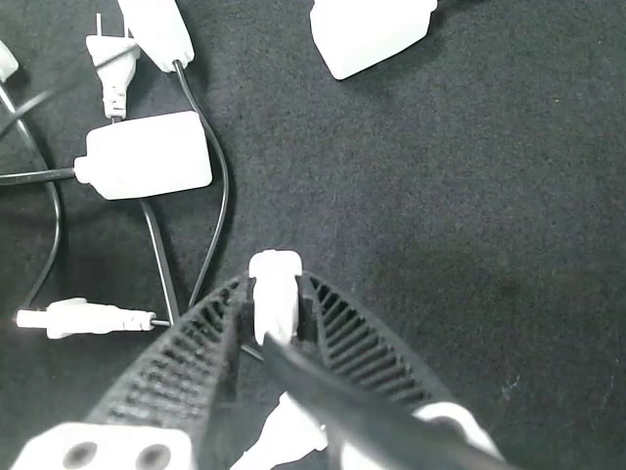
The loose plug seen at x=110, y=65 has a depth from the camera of 22cm.
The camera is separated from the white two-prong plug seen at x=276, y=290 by 12cm.
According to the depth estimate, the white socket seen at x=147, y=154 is 19cm from the camera.
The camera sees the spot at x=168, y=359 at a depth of 9cm.
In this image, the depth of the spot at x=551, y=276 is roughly 17cm.
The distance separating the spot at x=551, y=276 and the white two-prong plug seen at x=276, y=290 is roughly 12cm.
